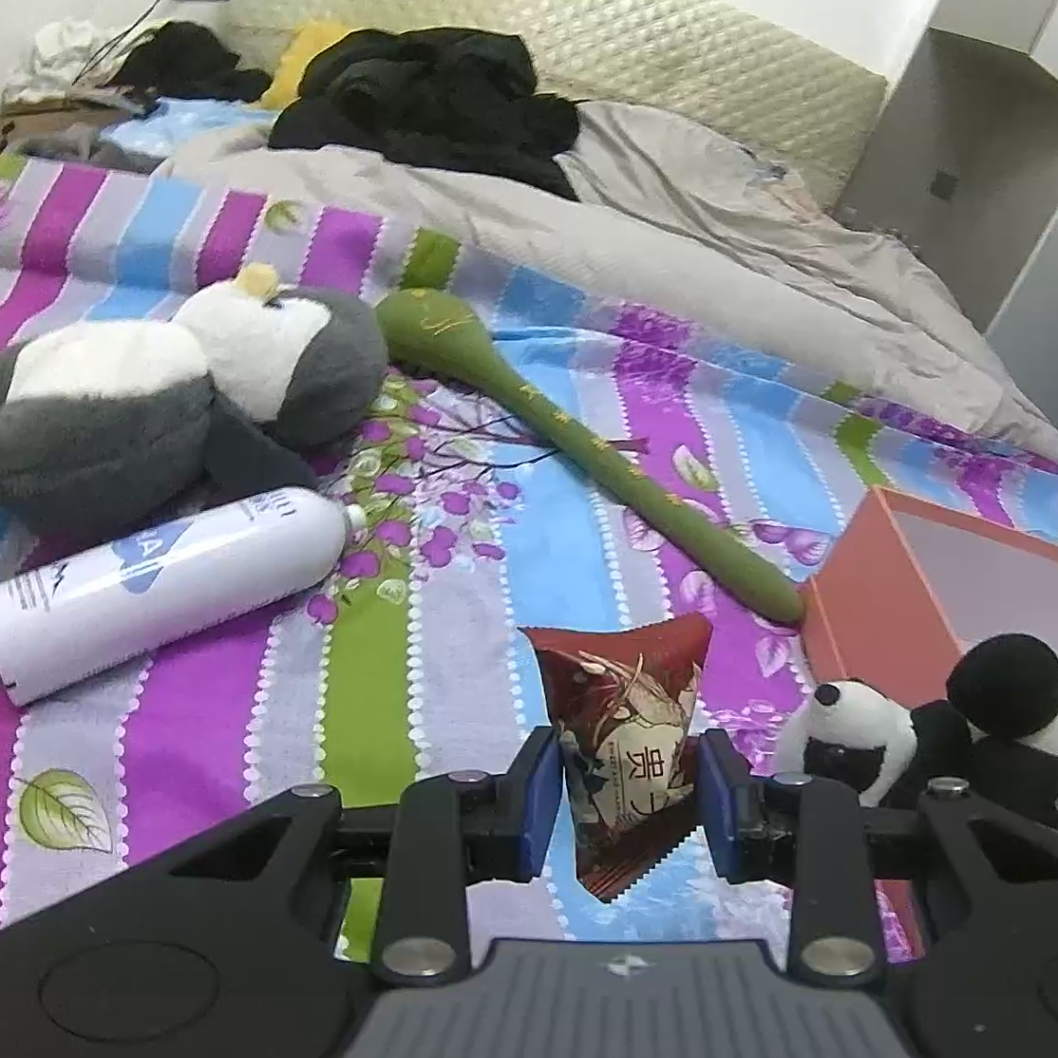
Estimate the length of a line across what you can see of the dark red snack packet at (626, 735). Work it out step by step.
Actual size ~ 5.4 cm
Opposite edges: (617, 632), (639, 877)
Size in pixels = sqrt((639 - 617)**2 + (877 - 632)**2) = 246 px
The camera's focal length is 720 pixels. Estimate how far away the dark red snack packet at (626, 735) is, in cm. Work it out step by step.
Distance from the camera = focal length * actual size / size in pixels = 720 * 5.4 / 246 = 15.8 cm
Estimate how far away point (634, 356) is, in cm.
67.4
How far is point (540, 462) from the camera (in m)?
0.551
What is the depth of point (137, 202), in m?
0.512
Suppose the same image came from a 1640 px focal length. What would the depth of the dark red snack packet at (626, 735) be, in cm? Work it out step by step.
Distance from the camera = focal length * actual size / size in pixels = 1640 * 5.4 / 246 = 36.0 cm
